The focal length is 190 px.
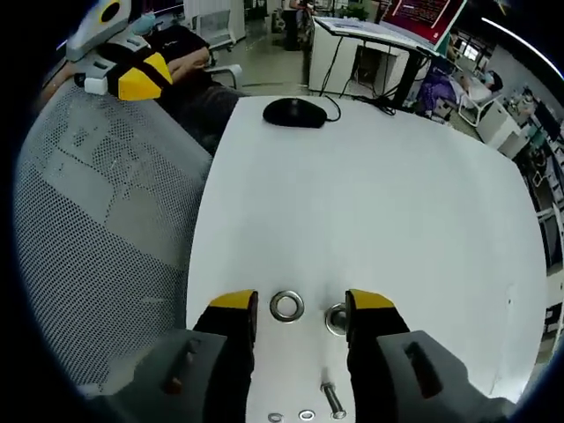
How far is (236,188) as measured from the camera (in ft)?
0.812

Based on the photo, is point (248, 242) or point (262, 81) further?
point (262, 81)

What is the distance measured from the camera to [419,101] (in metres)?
1.434

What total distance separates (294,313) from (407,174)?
0.888 ft

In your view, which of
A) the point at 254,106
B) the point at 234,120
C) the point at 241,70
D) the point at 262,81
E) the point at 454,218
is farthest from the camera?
the point at 262,81

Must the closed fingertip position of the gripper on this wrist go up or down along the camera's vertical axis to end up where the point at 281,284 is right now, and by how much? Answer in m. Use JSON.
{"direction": "down", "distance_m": 0.027}

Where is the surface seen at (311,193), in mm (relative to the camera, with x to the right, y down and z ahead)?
(23, -22, 246)

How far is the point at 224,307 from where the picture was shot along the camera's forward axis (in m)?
0.085

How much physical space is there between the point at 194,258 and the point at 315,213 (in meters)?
0.163

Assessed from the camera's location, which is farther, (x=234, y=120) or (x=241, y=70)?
(x=241, y=70)

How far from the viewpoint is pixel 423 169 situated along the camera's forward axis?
27.6cm

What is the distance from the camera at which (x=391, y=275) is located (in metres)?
0.199

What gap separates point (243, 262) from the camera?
0.671ft

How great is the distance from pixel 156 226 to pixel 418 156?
0.445 metres

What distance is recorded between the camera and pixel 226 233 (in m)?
0.219

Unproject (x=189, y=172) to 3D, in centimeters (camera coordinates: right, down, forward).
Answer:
(-15.5, -5.6, 24.0)

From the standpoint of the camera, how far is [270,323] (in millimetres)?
174

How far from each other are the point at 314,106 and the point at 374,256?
0.270 metres

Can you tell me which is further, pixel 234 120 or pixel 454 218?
pixel 234 120

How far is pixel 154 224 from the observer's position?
0.188 meters

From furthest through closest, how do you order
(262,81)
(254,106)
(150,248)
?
(262,81), (254,106), (150,248)

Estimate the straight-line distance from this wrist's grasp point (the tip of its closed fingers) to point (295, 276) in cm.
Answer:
7.5

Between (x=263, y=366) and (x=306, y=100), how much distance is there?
0.460 m

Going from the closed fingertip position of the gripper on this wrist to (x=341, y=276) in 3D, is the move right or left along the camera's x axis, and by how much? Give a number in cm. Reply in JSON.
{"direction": "right", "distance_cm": 4.3}

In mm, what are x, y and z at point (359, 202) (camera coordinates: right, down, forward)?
(89, -11, 242)

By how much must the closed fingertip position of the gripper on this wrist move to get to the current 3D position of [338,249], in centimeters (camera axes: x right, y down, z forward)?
(4.1, -0.8, 8.6)

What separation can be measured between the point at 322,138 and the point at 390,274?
232 millimetres
